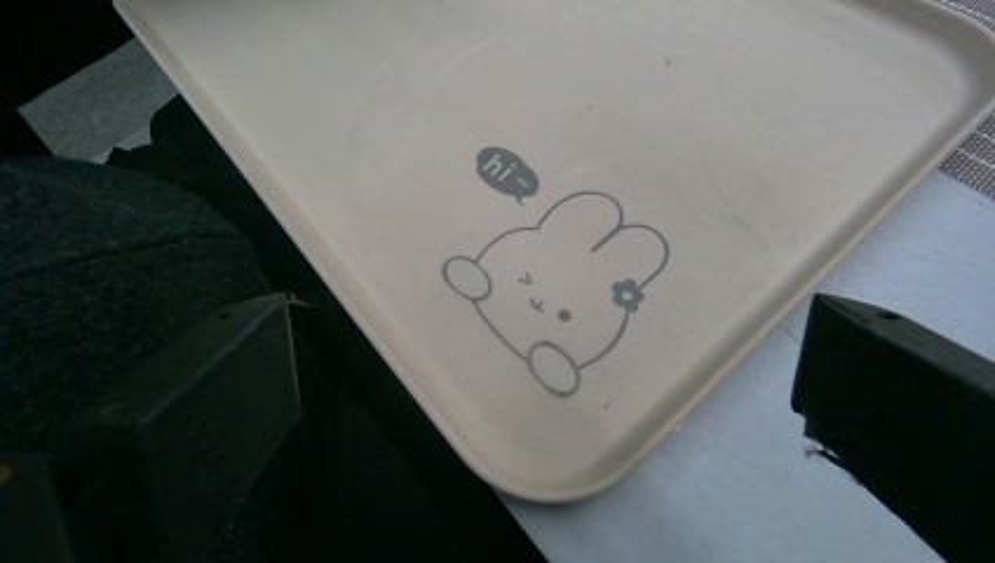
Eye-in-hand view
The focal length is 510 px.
The true width of the rabbit drawing located at (559,282) is 68 mm.
The distance from the dark sleeve located at (106,256) to the rabbit drawing located at (559,282) is 167 mm.
